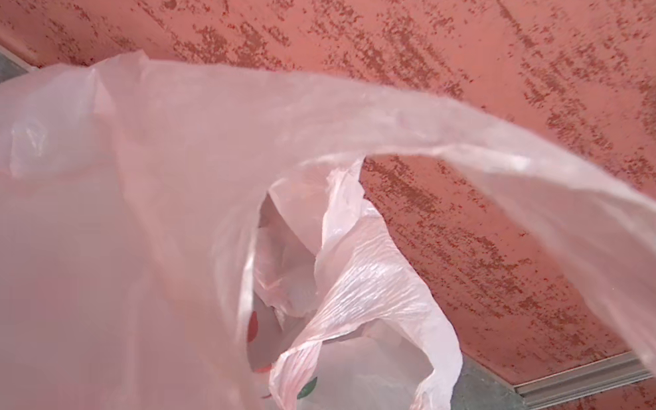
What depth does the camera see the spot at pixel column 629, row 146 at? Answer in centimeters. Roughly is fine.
51 centimetres

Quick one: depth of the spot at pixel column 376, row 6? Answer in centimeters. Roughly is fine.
38 centimetres

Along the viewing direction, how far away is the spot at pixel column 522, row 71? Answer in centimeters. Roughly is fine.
44 centimetres

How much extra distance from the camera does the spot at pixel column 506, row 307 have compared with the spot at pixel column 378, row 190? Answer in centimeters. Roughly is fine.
17 centimetres

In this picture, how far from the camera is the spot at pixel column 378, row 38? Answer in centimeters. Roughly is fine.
40 centimetres

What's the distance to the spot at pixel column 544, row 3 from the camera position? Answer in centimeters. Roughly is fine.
40 centimetres

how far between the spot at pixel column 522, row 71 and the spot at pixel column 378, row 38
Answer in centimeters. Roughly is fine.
13 centimetres

